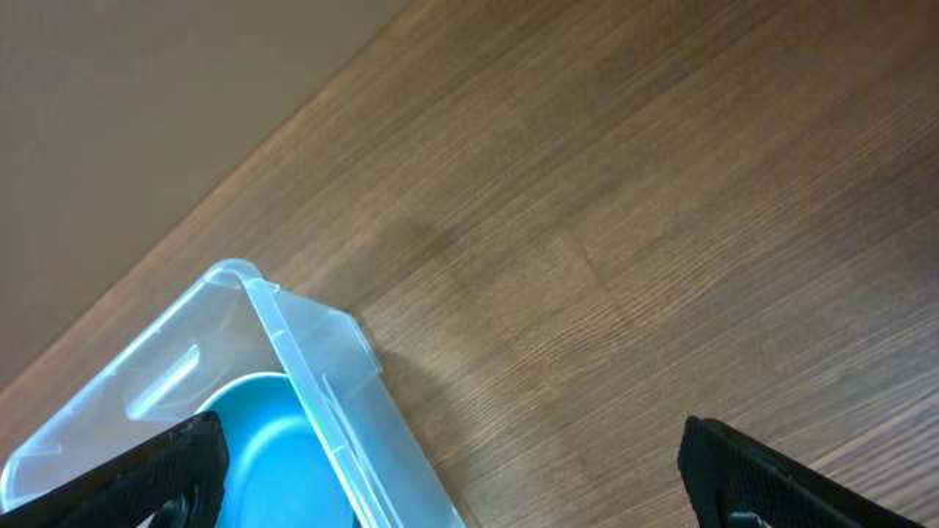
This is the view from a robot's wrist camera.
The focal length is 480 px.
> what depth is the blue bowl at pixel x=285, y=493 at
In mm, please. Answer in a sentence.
From the lens, the blue bowl is about 379 mm away.
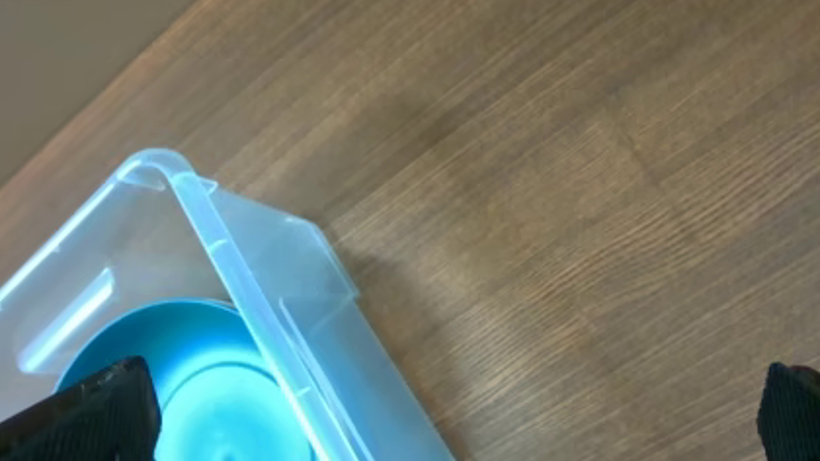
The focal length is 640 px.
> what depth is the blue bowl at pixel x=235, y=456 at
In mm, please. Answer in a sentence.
From the lens, the blue bowl is about 377 mm away.
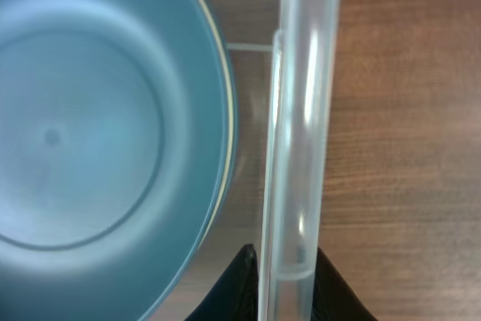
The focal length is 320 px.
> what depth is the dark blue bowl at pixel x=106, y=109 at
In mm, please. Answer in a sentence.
From the lens, the dark blue bowl is about 188 mm away.
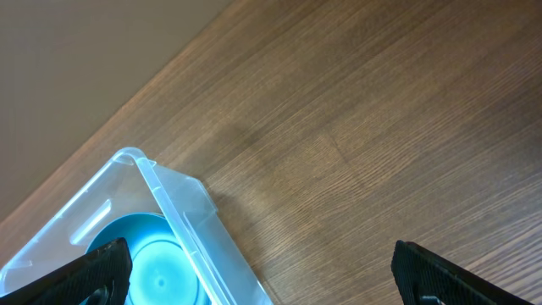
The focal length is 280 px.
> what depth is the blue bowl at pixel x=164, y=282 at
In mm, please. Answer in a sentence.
From the lens, the blue bowl is about 376 mm away.
